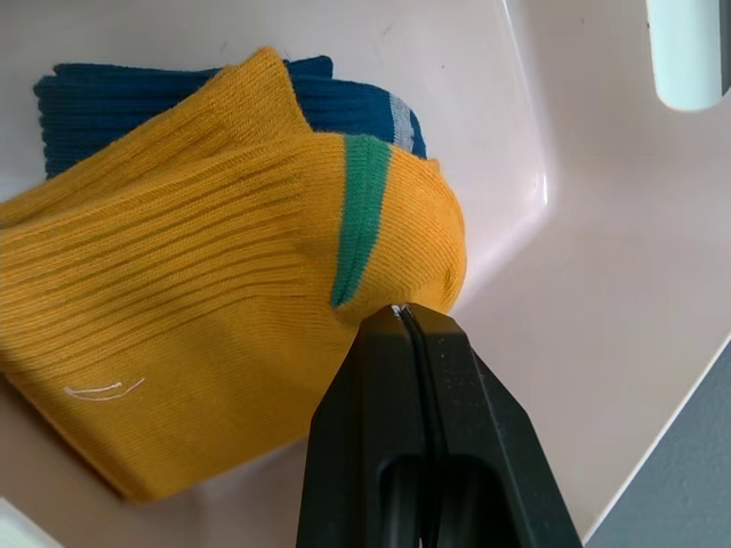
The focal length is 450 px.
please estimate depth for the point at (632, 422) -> ~0.127 meters
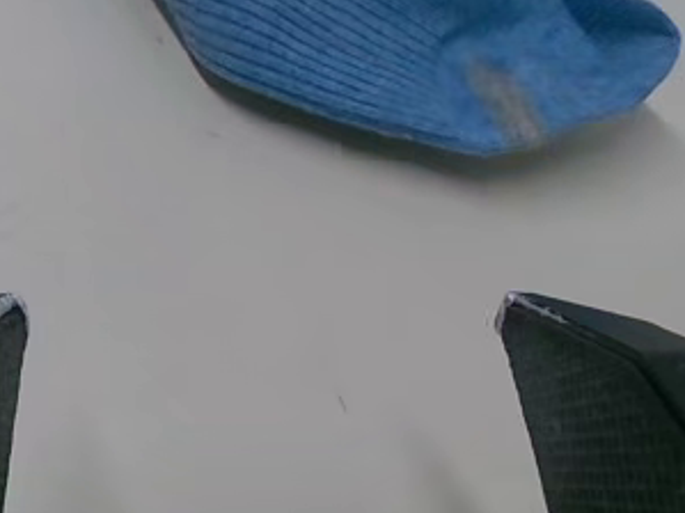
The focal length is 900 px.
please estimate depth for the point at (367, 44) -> ~0.211 meters
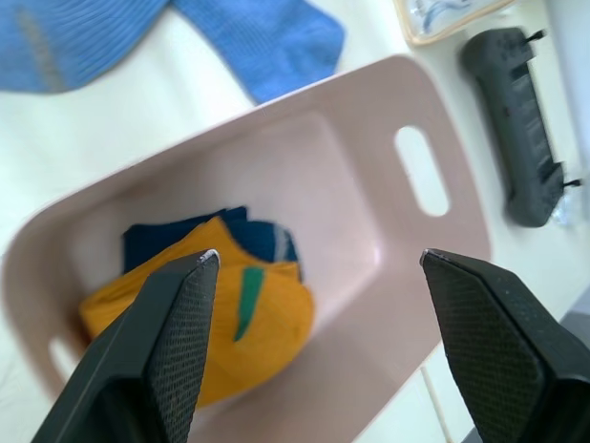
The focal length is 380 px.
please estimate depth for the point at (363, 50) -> ~0.311 meters
